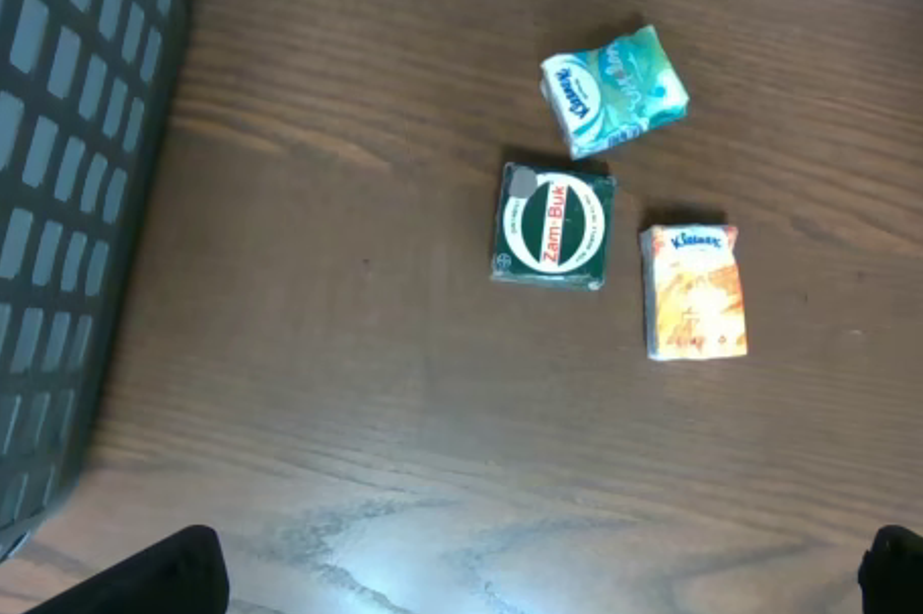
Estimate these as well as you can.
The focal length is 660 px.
From the viewpoint of this photo, the pale green wipes packet @ (x=611, y=88) is 0.36m away.
A grasp on the pale green wipes packet @ (x=611, y=88) requires a jaw opening of about 0.07m.
